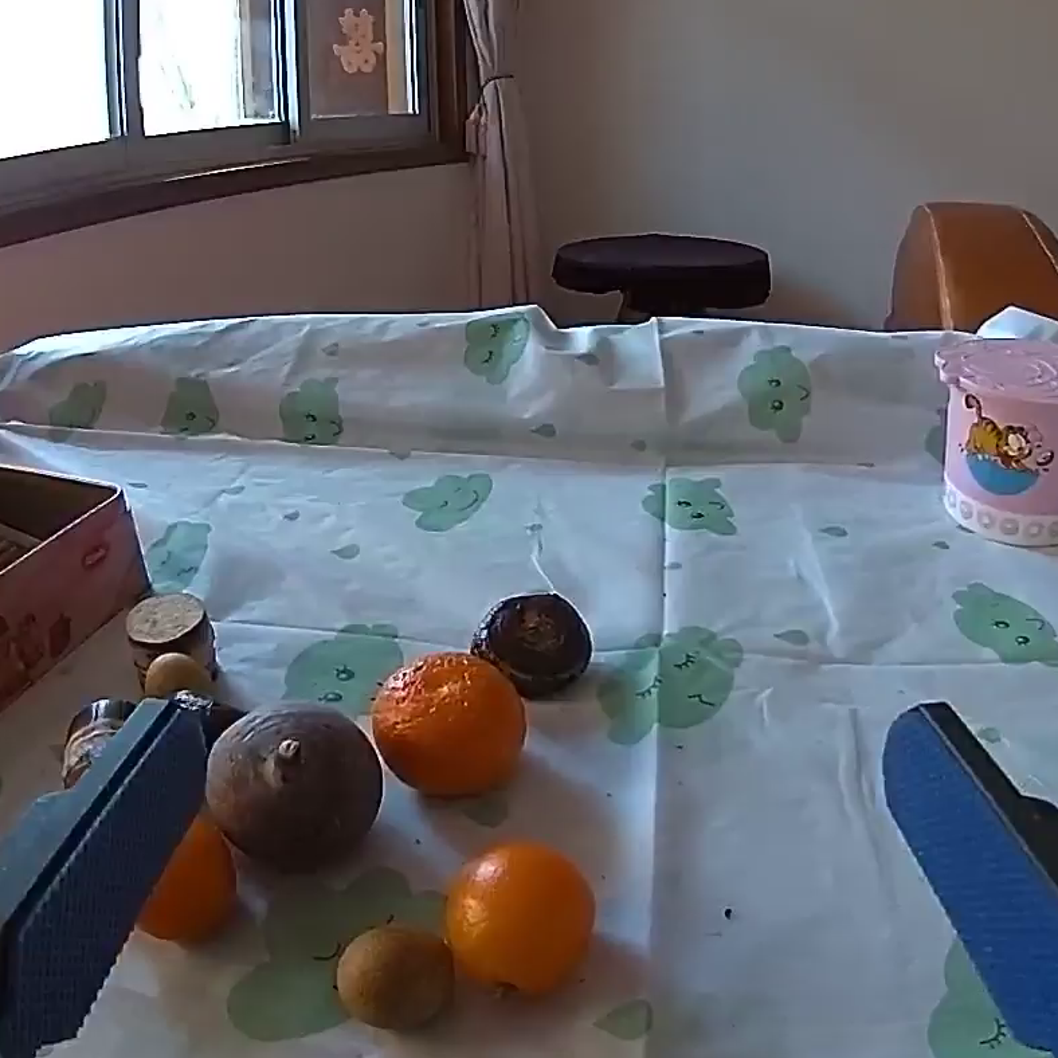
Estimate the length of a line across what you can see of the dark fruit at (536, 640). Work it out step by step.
True size ~ 3.8 cm
Edges: (495, 606), (579, 676)
Size in the image = sqrt((579 - 495)**2 + (676 - 606)**2) = 109 px
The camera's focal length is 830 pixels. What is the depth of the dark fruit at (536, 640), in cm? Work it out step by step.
Distance from the camera = focal length * true size / size in the image = 830 * 3.8 / 109 = 28.9 cm
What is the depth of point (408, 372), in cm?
51.5
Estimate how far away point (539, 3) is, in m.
2.434
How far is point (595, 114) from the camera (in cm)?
250.7
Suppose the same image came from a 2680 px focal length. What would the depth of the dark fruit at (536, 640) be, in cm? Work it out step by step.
Distance from the camera = focal length * true size / size in the image = 2680 * 3.8 / 109 = 93.4 cm
